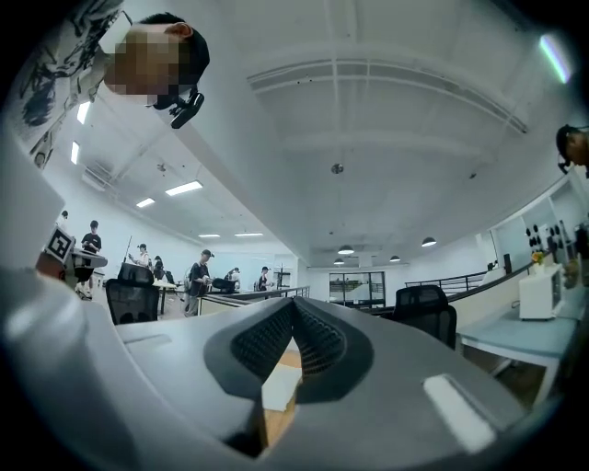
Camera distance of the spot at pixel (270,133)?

roughly 208.9 cm

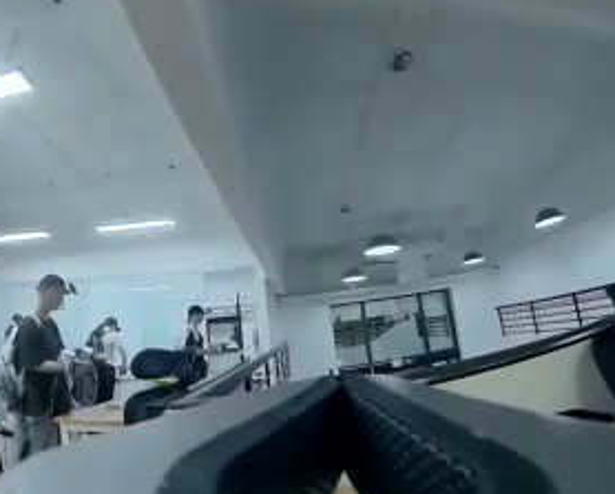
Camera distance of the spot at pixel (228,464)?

roughly 6.9 cm

